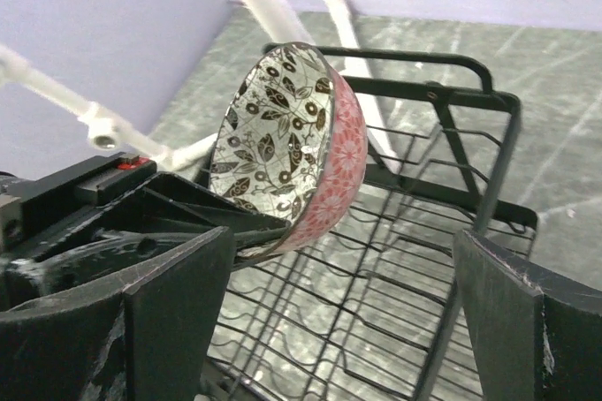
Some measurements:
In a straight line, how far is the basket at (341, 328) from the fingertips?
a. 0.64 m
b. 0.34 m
b.
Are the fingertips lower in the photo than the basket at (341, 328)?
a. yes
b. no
b.
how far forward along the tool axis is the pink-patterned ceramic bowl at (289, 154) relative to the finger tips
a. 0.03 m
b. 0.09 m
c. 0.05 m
b.
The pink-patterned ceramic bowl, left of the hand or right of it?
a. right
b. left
b.
